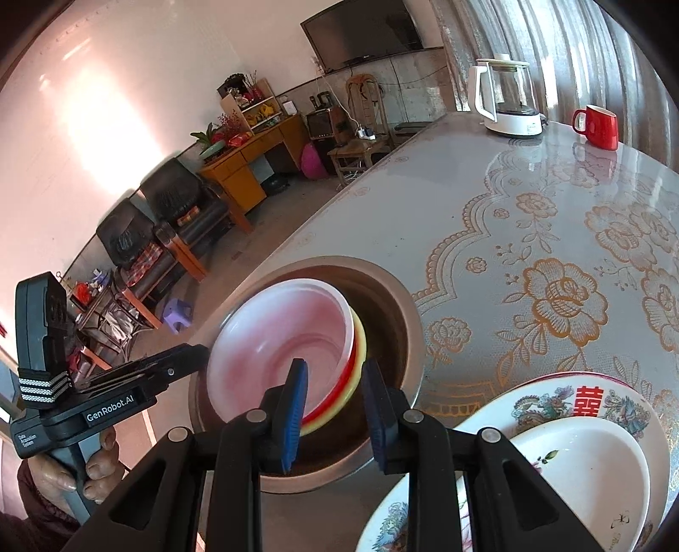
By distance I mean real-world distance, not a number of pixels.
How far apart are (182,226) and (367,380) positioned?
254.9 cm

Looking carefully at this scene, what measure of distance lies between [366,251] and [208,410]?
0.716ft

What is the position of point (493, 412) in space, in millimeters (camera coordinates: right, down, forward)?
(80, 58, 103)

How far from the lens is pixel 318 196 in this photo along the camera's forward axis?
7.563 feet

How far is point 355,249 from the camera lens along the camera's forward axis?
29.1 centimetres

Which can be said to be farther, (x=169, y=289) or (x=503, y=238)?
(x=169, y=289)

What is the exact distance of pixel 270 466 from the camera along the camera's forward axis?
0.064 metres

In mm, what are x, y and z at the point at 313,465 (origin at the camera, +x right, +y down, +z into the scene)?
(-10, 85, 112)

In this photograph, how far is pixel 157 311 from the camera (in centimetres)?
221.0

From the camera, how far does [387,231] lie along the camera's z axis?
0.291 metres

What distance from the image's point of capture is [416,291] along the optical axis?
222 mm

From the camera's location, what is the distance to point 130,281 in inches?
71.92

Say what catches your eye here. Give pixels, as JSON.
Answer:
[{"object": "kettle", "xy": [505, 98]}, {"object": "red mug", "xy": [596, 125]}, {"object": "plates", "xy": [586, 463]}]

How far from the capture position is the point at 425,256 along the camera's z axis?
0.801 feet

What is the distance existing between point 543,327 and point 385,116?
215.8 cm

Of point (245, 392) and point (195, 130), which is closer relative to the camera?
point (245, 392)

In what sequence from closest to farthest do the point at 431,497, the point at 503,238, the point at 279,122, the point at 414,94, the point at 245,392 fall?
the point at 431,497 < the point at 245,392 < the point at 503,238 < the point at 414,94 < the point at 279,122

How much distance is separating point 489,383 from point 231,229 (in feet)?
9.437
